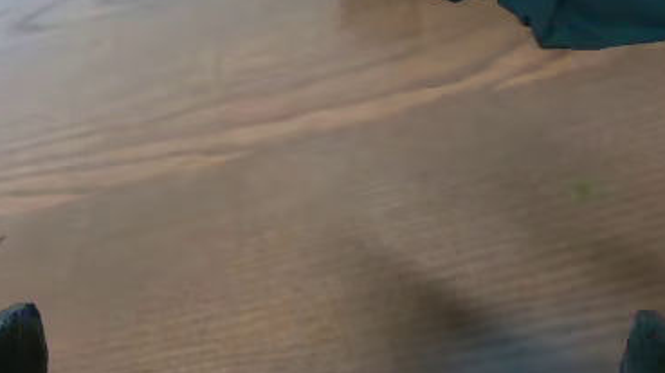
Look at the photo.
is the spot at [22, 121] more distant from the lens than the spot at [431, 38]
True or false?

True

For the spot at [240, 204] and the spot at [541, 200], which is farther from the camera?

The spot at [240, 204] is more distant.

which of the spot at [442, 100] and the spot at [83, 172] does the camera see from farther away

That would be the spot at [83, 172].

